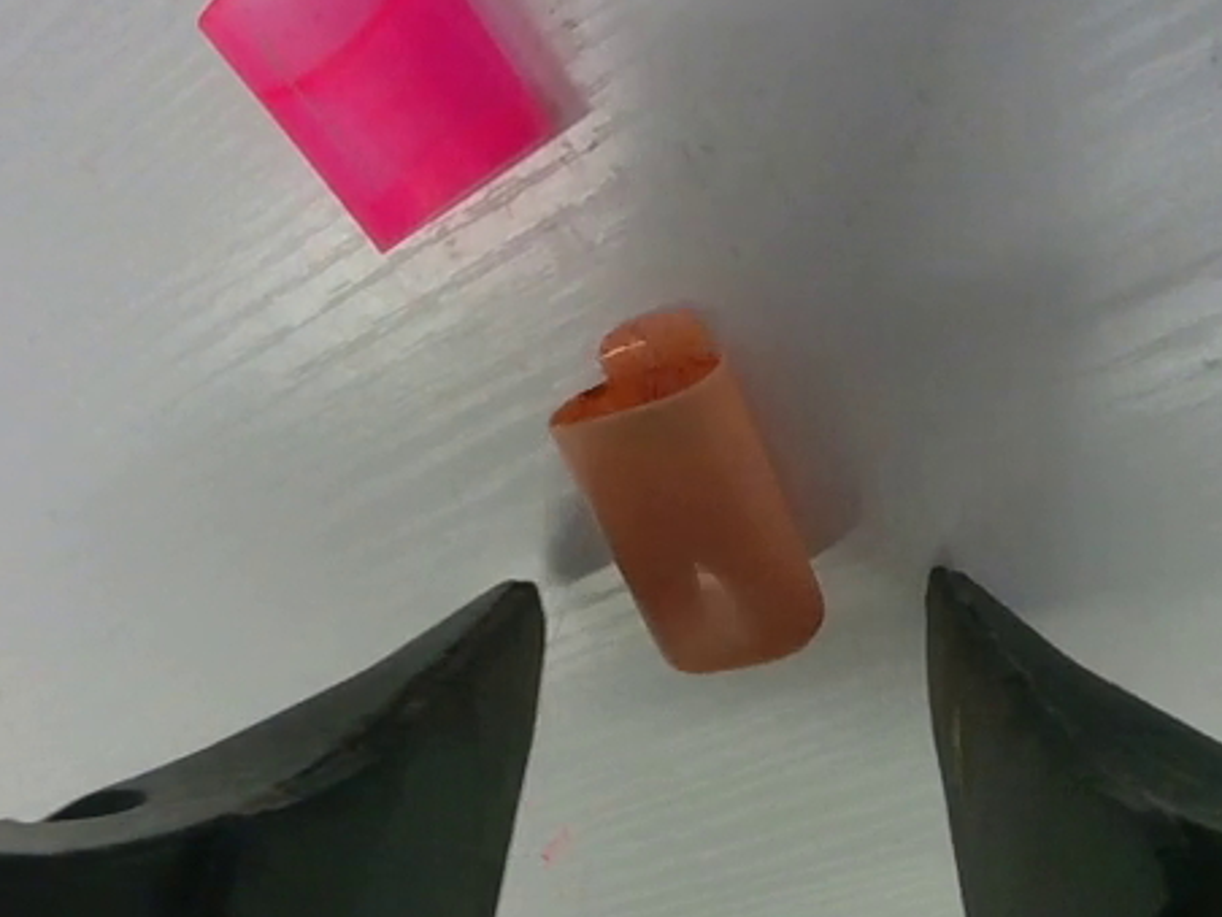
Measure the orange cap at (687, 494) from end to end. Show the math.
Physical span ~ 4.7 cm
Edges: (609, 337), (770, 659)
Span in the image = sqrt((770 - 609)**2 + (659 - 337)**2) = 360 px
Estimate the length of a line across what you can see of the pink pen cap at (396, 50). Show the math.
Physical span ~ 2.6 cm
Edges: (285, 131), (467, 0)
Span in the image = sqrt((467 - 285)**2 + (131 - 0)**2) = 224 px
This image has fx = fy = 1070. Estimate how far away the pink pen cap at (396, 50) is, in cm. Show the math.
Depth = focal length * physical span / span in the image = 1070 * 2.6 / 224 = 12.4 cm
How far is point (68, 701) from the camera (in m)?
0.182
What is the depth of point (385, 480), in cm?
15.5
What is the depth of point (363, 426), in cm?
15.1
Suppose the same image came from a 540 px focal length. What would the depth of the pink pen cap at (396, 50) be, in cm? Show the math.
Depth = focal length * physical span / span in the image = 540 * 2.6 / 224 = 6.3 cm
